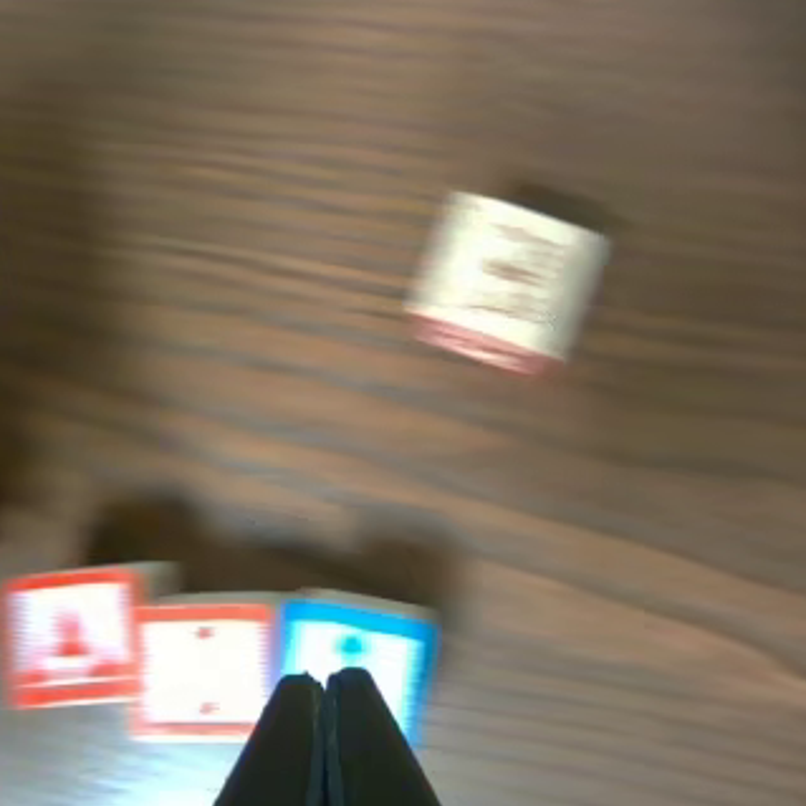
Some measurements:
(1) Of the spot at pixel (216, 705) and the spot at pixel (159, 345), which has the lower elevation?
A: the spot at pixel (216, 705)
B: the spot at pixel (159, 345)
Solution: B
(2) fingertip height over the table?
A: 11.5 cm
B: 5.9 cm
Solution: A
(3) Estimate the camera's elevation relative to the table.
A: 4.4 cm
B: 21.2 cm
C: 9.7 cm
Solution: B
